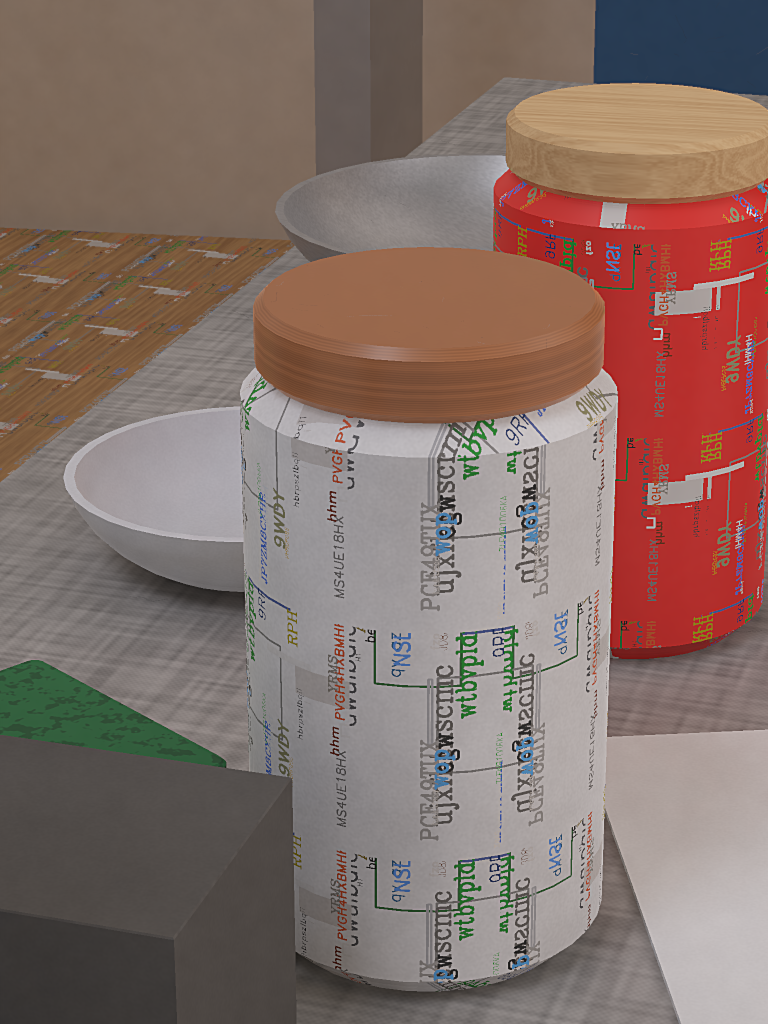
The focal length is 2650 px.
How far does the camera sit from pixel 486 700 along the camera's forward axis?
0.520m

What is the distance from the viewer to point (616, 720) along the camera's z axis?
66.5cm

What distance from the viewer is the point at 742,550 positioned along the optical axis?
693mm

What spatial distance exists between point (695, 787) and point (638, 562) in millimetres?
74

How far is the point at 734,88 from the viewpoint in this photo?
75.14 inches

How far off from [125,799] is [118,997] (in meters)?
0.049

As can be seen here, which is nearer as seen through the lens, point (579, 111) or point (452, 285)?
point (452, 285)

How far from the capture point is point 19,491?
2.655 ft

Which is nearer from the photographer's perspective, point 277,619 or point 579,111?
point 277,619

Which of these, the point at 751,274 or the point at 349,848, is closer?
the point at 349,848

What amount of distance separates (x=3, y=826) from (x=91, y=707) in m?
0.109

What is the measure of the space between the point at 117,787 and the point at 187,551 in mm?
207

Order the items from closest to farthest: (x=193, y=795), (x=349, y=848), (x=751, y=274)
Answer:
1. (x=193, y=795)
2. (x=349, y=848)
3. (x=751, y=274)

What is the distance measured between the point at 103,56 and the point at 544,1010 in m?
3.686

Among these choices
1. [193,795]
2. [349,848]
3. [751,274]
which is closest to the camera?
[193,795]

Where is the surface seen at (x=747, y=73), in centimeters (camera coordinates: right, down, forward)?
(26.1, -31.5, 190.2)

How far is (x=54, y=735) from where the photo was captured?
1.921ft

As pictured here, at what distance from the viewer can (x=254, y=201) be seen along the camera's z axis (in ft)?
13.645

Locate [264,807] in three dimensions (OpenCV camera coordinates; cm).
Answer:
(-2.2, 5.5, 49.7)

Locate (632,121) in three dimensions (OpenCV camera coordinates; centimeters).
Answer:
(6.2, -9.8, 66.6)

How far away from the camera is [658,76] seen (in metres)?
1.923

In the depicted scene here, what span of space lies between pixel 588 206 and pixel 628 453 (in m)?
0.064

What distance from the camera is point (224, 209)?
417.2 cm
